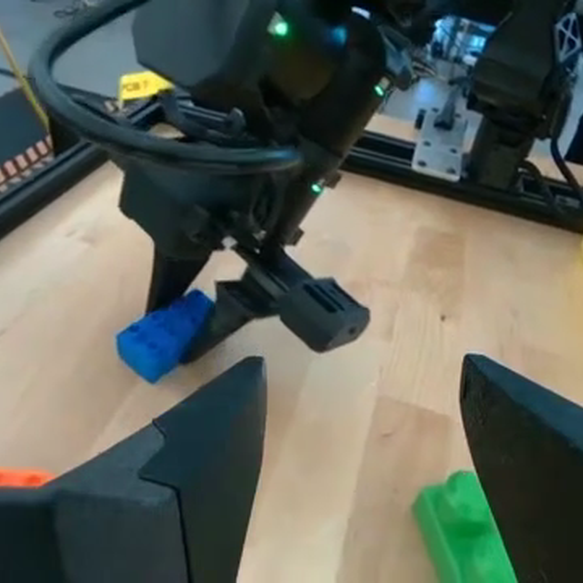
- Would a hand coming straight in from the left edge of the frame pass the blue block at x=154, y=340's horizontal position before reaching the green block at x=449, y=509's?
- Yes.
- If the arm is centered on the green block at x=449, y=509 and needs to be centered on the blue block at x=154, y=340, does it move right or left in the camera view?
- Left.
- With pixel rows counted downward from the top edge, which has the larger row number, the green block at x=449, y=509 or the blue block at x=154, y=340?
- The green block.
